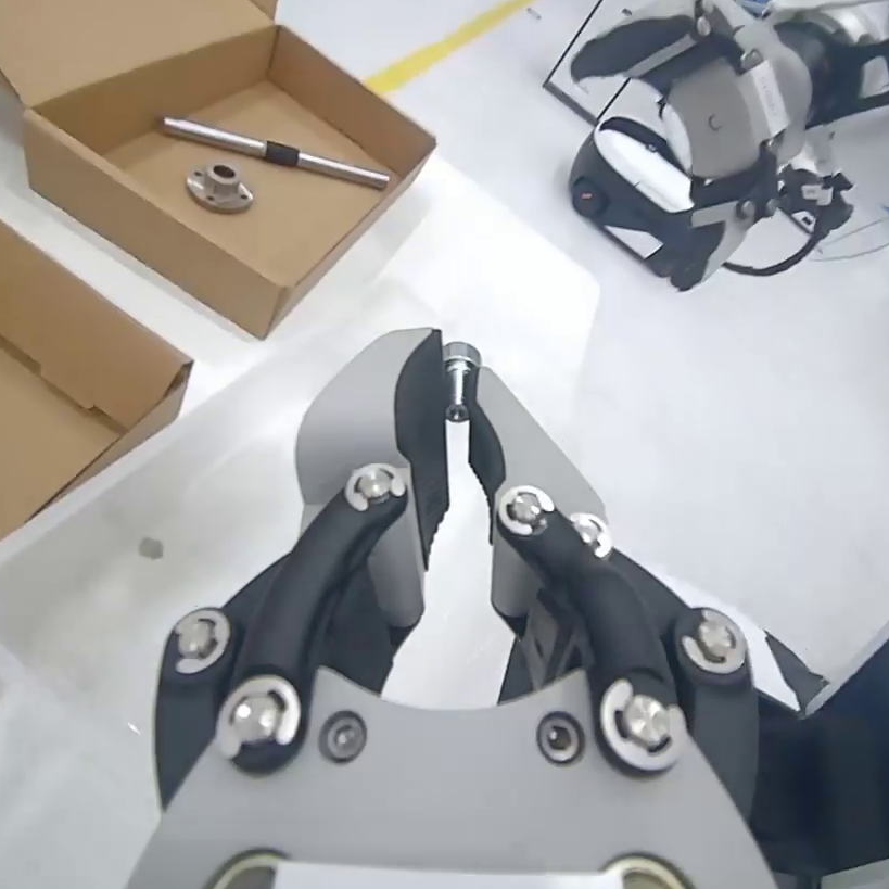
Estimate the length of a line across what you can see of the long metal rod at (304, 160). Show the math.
Physical size: about 23.5 cm
Edge pixels: (162, 123), (389, 182)
Size in pixels = sqrt((389 - 162)^2 + (182 - 123)^2) = 235 px
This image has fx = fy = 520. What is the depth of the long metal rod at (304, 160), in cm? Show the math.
Depth = focal length * physical size / size in pixels = 520 * 23.5 / 235 = 52.0 cm
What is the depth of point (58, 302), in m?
0.303
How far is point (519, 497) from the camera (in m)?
0.091
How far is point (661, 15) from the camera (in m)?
0.242
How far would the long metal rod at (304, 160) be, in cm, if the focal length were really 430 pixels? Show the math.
Depth = focal length * physical size / size in pixels = 430 * 23.5 / 235 = 43.0 cm
